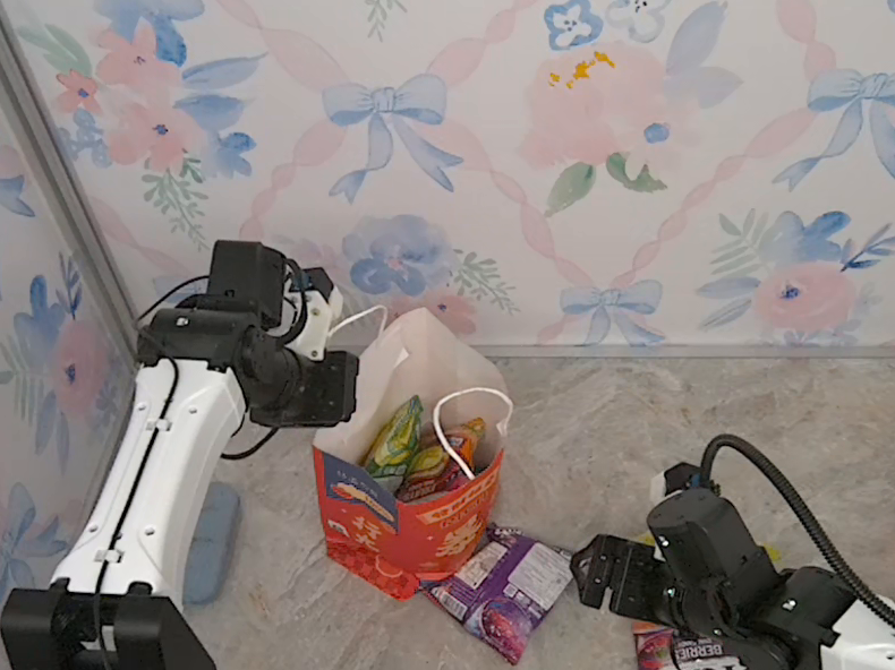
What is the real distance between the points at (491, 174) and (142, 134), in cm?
41.8
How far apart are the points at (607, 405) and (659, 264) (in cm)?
20.5
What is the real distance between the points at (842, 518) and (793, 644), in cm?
52.3
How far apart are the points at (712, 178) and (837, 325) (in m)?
0.337
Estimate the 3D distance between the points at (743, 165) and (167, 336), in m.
0.748
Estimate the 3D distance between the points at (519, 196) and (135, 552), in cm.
73.5
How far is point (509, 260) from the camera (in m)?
1.150
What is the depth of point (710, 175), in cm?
105.9
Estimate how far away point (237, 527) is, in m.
1.031
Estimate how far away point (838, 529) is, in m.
1.039
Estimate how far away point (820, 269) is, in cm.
116.5
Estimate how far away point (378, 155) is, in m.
1.028
